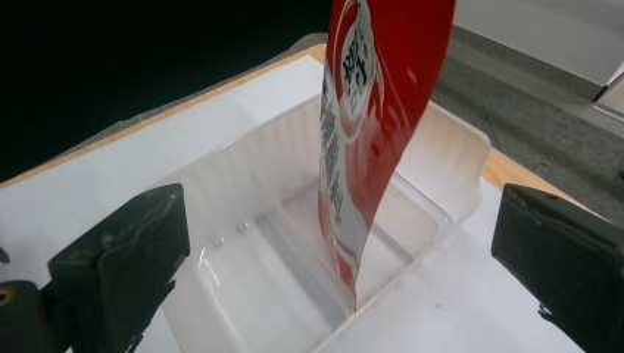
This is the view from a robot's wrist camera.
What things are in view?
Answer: A red and white packet, a translucent plastic tray, a white-topped table, black gripper fingers and a grey floor.
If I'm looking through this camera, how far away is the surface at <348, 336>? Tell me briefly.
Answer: The surface at <348, 336> sits about 23.8 cm away.
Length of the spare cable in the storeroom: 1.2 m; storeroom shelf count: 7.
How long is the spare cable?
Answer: 1.2 m
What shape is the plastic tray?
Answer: Rectangular with rounded corners
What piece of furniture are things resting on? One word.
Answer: Table
